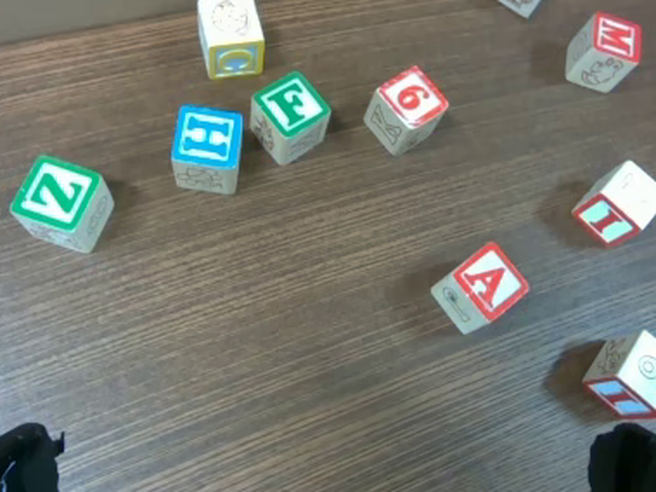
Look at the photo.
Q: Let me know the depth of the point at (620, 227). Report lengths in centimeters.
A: 29.9 centimeters.
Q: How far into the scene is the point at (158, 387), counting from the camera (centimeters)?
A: 25.7 centimeters.
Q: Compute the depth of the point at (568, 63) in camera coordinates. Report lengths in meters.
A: 0.355 meters.
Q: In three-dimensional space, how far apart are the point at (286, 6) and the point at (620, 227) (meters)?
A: 0.231 meters.
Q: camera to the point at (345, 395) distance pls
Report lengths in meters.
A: 0.267 meters.
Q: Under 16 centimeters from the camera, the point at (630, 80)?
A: No.
